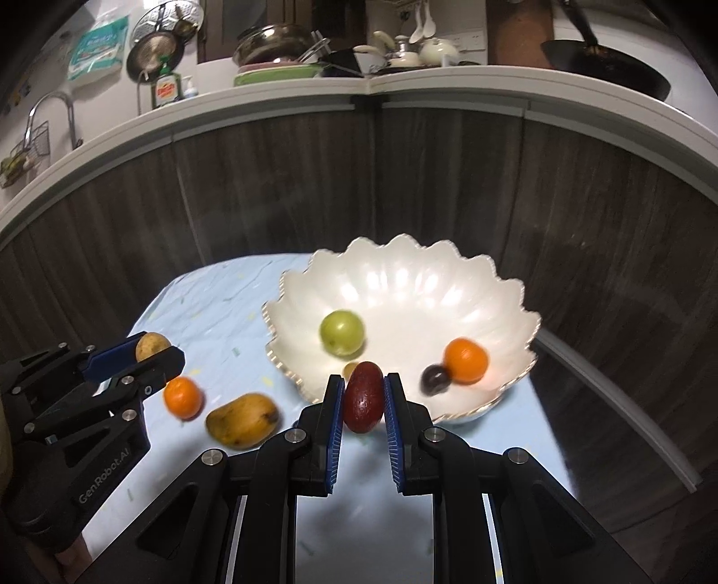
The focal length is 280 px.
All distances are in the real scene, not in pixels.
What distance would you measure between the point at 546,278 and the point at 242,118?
606 mm

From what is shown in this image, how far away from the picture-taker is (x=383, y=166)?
59.0 centimetres

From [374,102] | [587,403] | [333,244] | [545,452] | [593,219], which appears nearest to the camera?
[545,452]

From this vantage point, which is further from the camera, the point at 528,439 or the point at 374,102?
the point at 374,102

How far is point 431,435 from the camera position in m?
0.074

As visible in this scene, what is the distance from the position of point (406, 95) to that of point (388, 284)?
1.301 feet

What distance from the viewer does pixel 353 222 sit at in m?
0.682

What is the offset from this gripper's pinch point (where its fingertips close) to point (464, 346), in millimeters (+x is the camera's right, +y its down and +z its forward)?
(94, -1, 117)

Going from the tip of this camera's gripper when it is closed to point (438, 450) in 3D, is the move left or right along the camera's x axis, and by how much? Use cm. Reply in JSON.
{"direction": "right", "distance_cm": 2.0}

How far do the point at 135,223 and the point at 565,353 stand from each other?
2.673 ft

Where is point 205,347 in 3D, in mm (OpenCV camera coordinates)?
(-206, 51, 316)

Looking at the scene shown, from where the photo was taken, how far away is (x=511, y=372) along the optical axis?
0.213 m

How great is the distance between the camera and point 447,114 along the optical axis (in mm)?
375

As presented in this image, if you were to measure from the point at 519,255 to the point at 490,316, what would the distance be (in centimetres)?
15.6

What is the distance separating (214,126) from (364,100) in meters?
0.337

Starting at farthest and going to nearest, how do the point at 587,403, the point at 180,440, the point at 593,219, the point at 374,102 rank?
the point at 374,102 > the point at 587,403 > the point at 593,219 > the point at 180,440

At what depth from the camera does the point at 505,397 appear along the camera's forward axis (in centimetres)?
24.3

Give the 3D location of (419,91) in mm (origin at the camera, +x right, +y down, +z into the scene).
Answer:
(105, -406, 392)

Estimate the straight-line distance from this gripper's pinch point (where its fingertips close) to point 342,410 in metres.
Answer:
0.029

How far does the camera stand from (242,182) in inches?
18.97

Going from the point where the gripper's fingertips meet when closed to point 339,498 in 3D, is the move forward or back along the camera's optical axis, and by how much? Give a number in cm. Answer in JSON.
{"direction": "forward", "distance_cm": 5.5}

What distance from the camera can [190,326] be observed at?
346 mm

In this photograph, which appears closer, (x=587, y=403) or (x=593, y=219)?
(x=593, y=219)

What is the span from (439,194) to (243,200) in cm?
39.4

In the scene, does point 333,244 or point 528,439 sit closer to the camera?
point 528,439

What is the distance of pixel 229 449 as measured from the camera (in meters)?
0.215

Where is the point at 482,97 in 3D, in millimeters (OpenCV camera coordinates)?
(184, -325, 305)
